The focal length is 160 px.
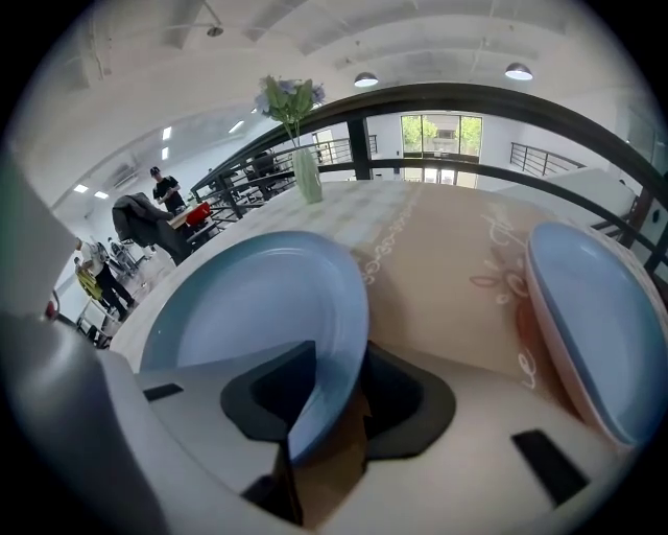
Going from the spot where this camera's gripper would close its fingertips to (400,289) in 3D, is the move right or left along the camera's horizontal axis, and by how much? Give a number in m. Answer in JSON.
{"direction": "right", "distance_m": 0.066}

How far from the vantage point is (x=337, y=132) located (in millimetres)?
4205

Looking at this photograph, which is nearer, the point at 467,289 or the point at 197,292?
the point at 467,289

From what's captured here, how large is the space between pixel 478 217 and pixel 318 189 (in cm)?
32.5

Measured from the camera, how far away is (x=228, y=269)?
0.657 feet

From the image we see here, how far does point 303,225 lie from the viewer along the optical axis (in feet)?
0.933

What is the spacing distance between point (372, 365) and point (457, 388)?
0.063 m

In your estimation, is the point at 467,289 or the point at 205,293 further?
the point at 205,293

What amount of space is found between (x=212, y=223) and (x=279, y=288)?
3.536ft

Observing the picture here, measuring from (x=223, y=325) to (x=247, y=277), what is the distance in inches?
2.63

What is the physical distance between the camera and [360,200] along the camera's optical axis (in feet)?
1.055

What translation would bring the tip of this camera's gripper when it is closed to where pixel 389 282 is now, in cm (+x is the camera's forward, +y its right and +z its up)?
(4.3, 5.8, 3.6)

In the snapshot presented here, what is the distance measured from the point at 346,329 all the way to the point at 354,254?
106mm

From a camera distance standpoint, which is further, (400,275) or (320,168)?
(320,168)

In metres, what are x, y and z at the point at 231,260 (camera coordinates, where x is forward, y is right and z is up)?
(0.204, -0.154, 0.007)

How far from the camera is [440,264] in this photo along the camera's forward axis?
0.150m

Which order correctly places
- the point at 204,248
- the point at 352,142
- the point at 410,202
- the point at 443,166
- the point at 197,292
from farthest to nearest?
the point at 352,142, the point at 443,166, the point at 204,248, the point at 410,202, the point at 197,292

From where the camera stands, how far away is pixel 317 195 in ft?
1.158

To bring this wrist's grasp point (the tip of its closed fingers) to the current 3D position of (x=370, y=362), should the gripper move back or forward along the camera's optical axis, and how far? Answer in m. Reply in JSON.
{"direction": "back", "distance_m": 0.026}

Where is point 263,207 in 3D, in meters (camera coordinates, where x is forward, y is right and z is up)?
(0.455, -0.233, 0.183)

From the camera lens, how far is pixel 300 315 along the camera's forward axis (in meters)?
0.139

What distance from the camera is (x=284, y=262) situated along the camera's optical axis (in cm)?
18.9

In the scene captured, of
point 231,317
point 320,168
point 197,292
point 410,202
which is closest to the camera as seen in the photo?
point 231,317

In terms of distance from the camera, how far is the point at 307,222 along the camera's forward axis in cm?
29.1

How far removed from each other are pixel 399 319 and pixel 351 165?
604mm

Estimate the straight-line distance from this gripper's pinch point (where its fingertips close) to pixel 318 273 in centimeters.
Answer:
7.0

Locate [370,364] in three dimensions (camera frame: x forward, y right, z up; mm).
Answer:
(81, 19, -57)
